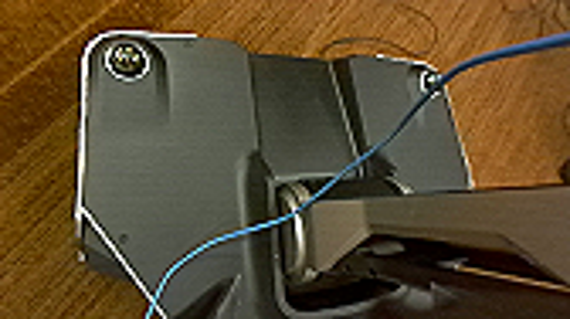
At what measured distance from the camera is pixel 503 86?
1.193 m

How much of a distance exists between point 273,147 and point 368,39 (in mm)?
677

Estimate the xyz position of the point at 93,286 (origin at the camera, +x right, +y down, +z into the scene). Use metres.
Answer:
(-0.377, 0.250, 0.605)

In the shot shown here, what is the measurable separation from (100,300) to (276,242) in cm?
45.2

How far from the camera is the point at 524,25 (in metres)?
1.283

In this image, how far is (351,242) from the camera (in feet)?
1.011

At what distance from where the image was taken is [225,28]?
31.15 inches

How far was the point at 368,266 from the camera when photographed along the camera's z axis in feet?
1.025

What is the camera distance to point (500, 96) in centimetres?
117.5

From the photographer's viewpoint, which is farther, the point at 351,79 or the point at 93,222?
the point at 351,79

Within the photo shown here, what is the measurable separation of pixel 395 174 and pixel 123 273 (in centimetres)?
43.0

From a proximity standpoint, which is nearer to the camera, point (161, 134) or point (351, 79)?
point (161, 134)

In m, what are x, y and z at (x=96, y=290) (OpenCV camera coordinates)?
(-0.370, 0.257, 0.606)

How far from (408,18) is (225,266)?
1039mm

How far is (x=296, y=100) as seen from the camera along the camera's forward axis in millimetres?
528

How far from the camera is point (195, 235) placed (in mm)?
391

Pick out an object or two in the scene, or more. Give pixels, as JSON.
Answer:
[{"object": "thin blue cable", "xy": [357, 164]}]

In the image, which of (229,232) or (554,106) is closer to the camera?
(229,232)
